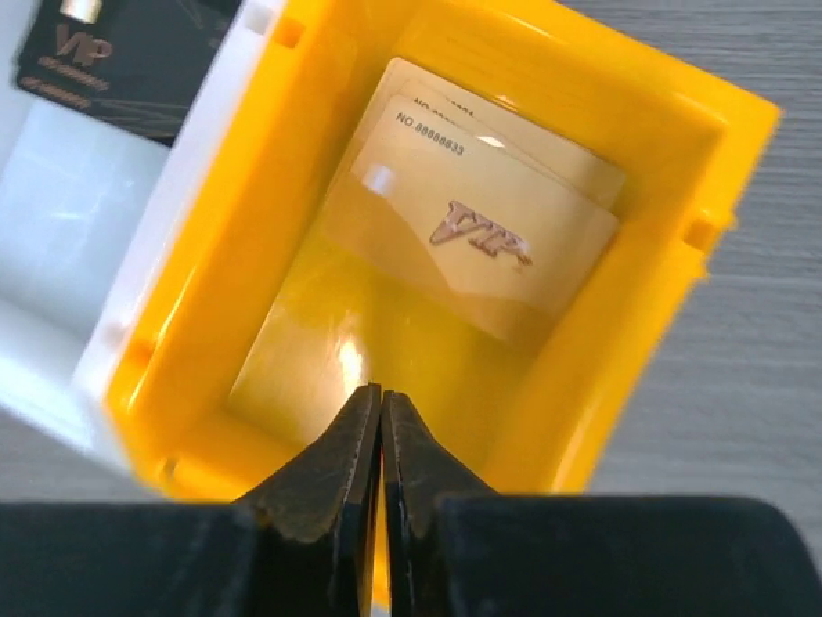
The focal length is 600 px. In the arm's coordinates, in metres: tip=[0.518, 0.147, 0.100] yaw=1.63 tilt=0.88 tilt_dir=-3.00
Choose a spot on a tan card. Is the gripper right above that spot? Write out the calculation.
Tan card: at (447, 213)
Where the gripper would land: (400, 378)
Offset right in the image ≈ 0.017 m
Offset up in the image ≈ 0.057 m
Image right, in the arm's axes = (cos(yaw), sin(yaw)) = (cos(1.63), sin(1.63)) = (-0.059, 0.998)
Image up, in the arm's axes = (-sin(yaw), cos(yaw)) = (-0.998, -0.059)
Move = offset right * image right + offset up * image up = 0.017 * (-0.059, 0.998) + 0.057 * (-0.998, -0.059) = (-0.058, 0.014) m
New position = tip + move = (0.518, 0.147) + (-0.058, 0.014) = (0.460, 0.161) m
Length of the move = sqrt((-0.058)^2 + 0.014^2) = 0.060 m
Lined up (within 0.02 m)? 0.060 >= 0.02, so no
